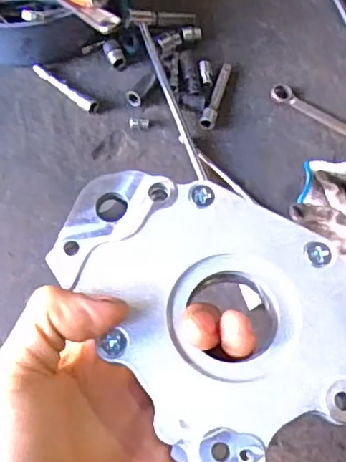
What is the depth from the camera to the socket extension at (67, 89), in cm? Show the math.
Opposite edges: (31, 68), (97, 110)
Real span across the line of sight: about 11.6 cm
Apparent span = sqrt((97 - 31)^2 + (110 - 68)^2) = 78 px
Focal length: about 570 px
Depth = focal length * real span / apparent span = 570 * 11.6 / 78 = 84.8 cm
